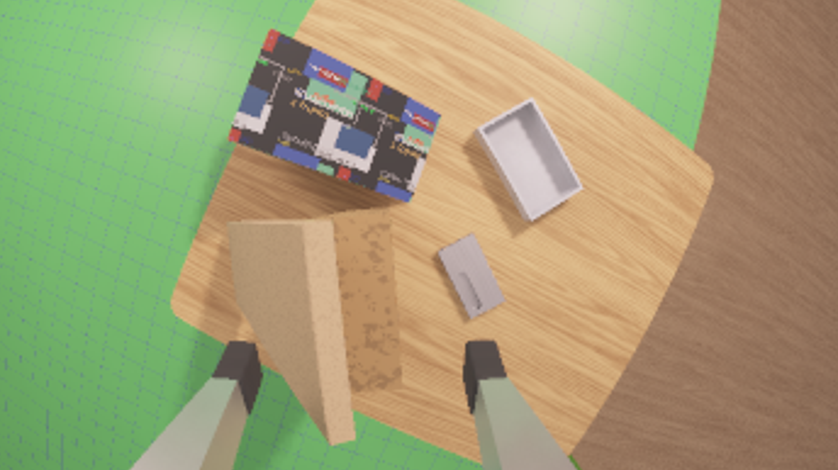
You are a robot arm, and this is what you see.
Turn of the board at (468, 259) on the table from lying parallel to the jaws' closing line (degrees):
63
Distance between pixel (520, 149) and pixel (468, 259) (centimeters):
10.0
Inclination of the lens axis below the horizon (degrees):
84
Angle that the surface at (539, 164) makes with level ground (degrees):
1
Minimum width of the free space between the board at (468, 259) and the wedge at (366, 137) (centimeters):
4.4
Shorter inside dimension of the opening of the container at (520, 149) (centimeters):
4.8
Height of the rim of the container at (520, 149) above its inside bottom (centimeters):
1.8
